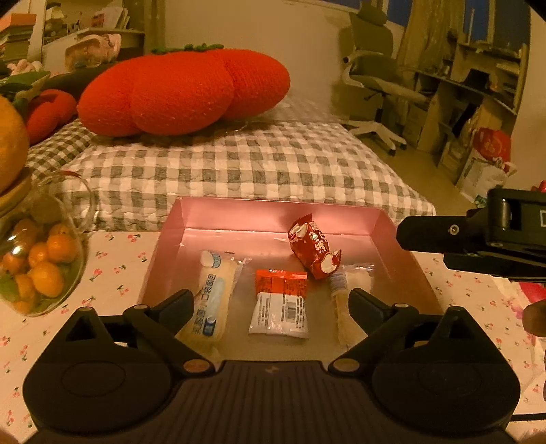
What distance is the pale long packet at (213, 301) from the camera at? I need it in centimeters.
19.6 centimeters
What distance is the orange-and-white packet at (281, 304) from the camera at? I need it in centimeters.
21.4 centimeters
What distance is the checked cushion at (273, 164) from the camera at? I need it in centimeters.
31.7 centimeters
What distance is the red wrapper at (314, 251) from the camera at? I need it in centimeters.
25.3 centimeters
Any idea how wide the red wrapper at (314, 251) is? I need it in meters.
0.036 meters
